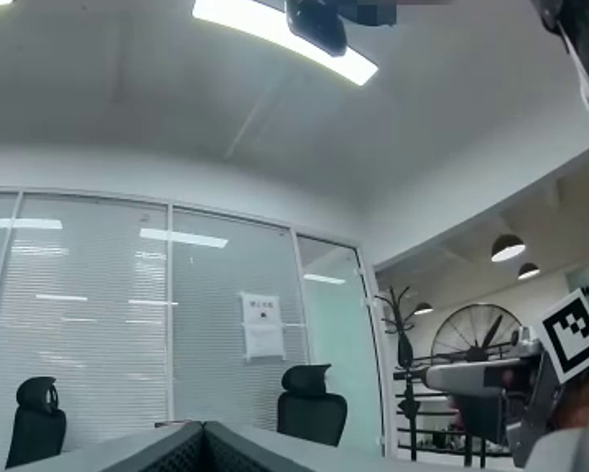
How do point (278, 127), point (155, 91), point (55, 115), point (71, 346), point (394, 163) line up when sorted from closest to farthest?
point (71, 346), point (55, 115), point (155, 91), point (278, 127), point (394, 163)

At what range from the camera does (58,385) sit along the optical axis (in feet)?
2.401

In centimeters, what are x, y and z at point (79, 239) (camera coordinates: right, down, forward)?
(-132.8, -5.5, 120.4)

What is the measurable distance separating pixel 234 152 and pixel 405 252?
199.0cm

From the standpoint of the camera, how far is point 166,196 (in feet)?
5.763

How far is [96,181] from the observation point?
146.1 cm

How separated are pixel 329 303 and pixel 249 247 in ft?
3.020

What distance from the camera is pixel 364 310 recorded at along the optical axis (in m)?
2.604

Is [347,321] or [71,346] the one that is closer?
[71,346]

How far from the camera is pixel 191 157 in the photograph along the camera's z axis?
6.939ft

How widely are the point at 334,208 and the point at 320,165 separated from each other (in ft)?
1.976

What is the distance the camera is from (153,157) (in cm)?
187.8

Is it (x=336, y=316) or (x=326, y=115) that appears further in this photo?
(x=326, y=115)

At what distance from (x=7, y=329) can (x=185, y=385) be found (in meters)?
1.132

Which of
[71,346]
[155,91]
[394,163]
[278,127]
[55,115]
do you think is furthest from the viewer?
[394,163]

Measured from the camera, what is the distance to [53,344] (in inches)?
32.28

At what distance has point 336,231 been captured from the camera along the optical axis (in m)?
2.820

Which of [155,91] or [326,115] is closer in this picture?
[155,91]

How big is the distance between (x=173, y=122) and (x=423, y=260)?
2952 millimetres

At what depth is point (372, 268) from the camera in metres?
2.921

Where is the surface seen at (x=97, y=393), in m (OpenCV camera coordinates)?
(-1.006, 0.820, 0.847)

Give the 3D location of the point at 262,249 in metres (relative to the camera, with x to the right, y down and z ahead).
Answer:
(-0.257, 0.104, 2.062)

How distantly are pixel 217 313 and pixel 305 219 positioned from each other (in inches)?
54.27
